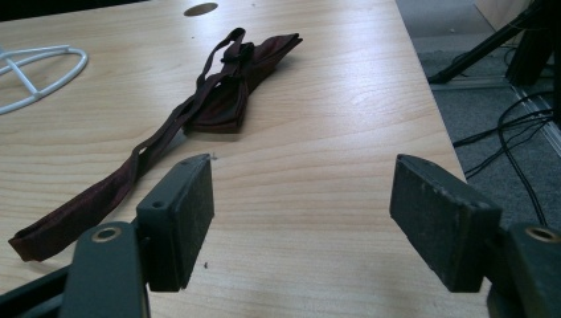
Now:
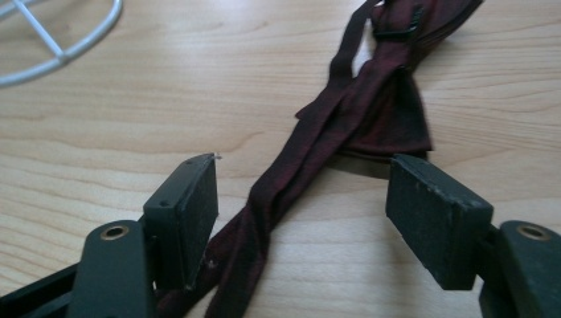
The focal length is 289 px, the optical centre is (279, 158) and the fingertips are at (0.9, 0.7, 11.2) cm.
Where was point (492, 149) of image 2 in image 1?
[288, 120]
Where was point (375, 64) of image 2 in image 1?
[215, 75]
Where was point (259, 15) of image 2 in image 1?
[176, 60]
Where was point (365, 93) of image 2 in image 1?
[205, 91]
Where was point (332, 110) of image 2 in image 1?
[189, 103]
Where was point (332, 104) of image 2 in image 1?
[191, 99]
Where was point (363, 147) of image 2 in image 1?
[202, 122]
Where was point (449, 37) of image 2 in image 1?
[287, 62]
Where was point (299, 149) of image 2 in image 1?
[166, 128]
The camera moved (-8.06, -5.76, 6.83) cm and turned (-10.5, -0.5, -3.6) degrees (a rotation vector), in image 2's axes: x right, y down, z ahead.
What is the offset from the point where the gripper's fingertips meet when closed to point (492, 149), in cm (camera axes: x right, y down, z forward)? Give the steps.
In image 1: (288, 120)
Lens distortion: small
Corrected for the turn = (288, 120) rotated by (10.5, 0.5, 3.6) degrees = (295, 65)
Shift in x = 295 − 492 = -197 px
Pixels from centre = 295 − 279 = 16 px
Depth = (focal length × move right − pixels from centre × move ahead) / shift = (289 × (-8.06) − 16 × 6.83) / (-197) = (-2329.34 − 109.28) / (-197) = -2438.62 / (-197) = 12.4 cm
Right of the camera = (x − centre x) × depth / focal length = (492 − 279) × 12.4 / 289 = 9.1 cm
Down from the camera = (y − centre y) × depth / focal length = (149 − 158) × 12.4 / 289 = -0.4 cm
Offset = (right, down, depth) − fingertips = (9.1, -0.4, 12.4) − (0.9, 0.7, 11.2) = (8.2, -1.1, 1.2) cm
Between the fingers? no
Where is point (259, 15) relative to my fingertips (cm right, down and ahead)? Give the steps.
In image 1: (176, 60)
Lens distortion: small
Corrected for the turn = (176, 60) rotated by (10.5, 0.5, 3.6) degrees = (179, -10)
Shift in x = 179 − 259 = -80 px
Pixels from centre = 179 − 279 = -100 px
Depth = (focal length × move right − pixels from centre × move ahead) / shift = (289 × (-8.06) − (-100) × 6.83) / (-80) = (-2329.34 − (-683)) / (-80) = -1646.34 / (-80) = 20.6 cm
Right of the camera = (x − centre x) × depth / focal length = (259 − 279) × 20.6 / 289 = -1.4 cm
Down from the camera = (y − centre y) × depth / focal length = (15 − 158) × 20.6 / 289 = -10.2 cm
Offset = (right, down, depth) − fingertips = (-1.4, -10.2, 20.6) − (0.9, 0.7, 11.2) = (-2.3, -10.9, 9.4) cm
Between the fingers? no
